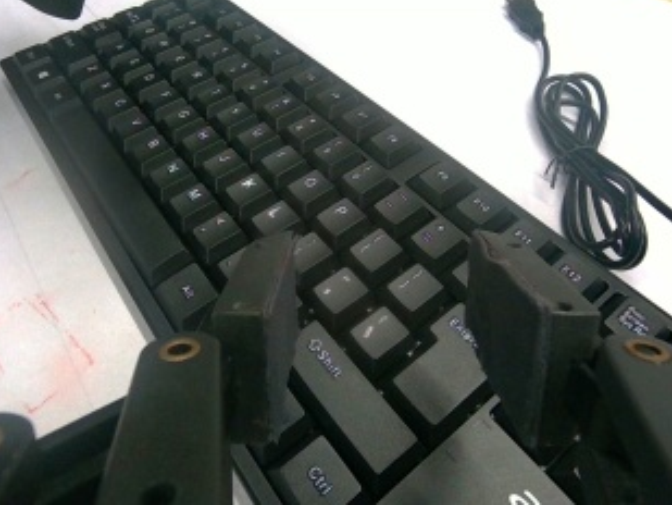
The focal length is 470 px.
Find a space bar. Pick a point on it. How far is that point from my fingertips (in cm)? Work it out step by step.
Where the fingertips would meet: at (378, 270), depth ≈ 11.2 cm
Space bar: at (157, 251), depth ≈ 16.4 cm
Ahead = object depth − fingertip depth = 16.4 − 11.2 = 5.2 cm
Right of the fingertips ≈ -7.3 cm
Down from the fingertips ≈ -0.4 cm
Straight-line distance = √(ahead² + right² + down²) = √(5.2² + (-7.3)² + (-0.4)²) = 9.0 cm
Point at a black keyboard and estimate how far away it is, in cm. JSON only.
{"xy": [220, 146], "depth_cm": 19.7}
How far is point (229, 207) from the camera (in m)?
0.18
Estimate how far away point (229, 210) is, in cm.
18.0
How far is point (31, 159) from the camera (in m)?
0.22
